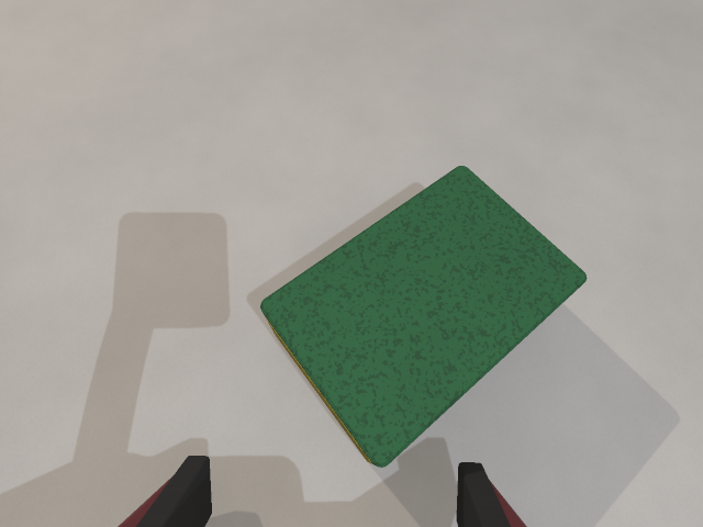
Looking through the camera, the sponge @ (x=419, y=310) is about 122 millimetres away.
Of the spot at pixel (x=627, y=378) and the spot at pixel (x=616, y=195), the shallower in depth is the spot at pixel (x=627, y=378).
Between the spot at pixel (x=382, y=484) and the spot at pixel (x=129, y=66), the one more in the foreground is the spot at pixel (x=382, y=484).
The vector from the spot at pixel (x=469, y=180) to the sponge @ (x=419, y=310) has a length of 54 millimetres.
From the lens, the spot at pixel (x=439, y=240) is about 132 millimetres away.
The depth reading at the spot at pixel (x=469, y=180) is 143 millimetres.
